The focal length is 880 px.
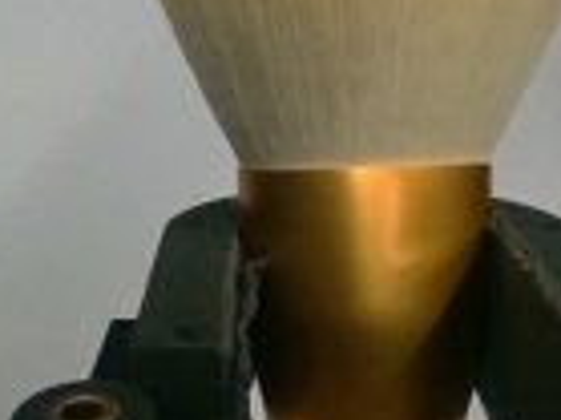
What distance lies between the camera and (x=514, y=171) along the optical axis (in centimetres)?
32.9

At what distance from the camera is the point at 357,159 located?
0.266 feet

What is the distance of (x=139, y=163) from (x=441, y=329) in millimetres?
235

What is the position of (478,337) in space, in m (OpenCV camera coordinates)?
(0.020, 0.013, 0.089)

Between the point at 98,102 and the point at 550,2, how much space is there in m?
0.256

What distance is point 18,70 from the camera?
0.329 meters

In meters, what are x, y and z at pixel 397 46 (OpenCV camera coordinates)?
(0.010, -0.014, 0.077)

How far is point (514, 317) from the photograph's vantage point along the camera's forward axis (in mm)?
82

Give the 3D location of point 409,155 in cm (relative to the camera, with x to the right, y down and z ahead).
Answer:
(1.2, -0.5, 8.2)

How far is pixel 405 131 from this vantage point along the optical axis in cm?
8.1

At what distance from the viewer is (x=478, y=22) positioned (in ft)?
0.260

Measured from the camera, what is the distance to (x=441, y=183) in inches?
3.27

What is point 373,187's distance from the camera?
0.266 feet

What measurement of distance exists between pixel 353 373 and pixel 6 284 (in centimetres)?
20.9

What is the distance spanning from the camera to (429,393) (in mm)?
85
